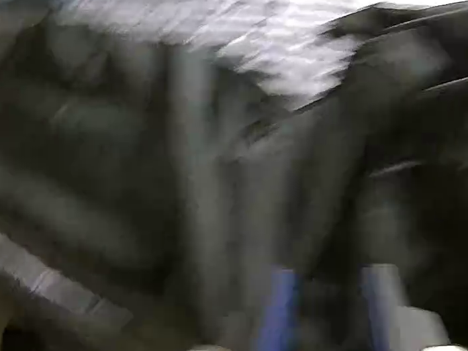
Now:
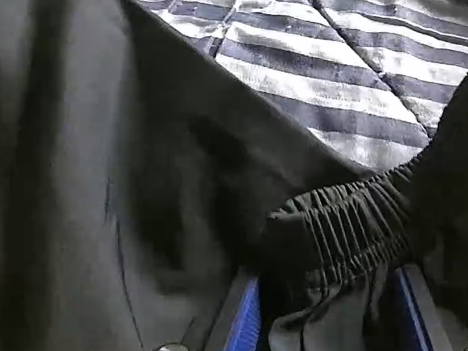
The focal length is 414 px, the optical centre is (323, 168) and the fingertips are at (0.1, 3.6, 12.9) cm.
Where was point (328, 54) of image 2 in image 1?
[279, 88]
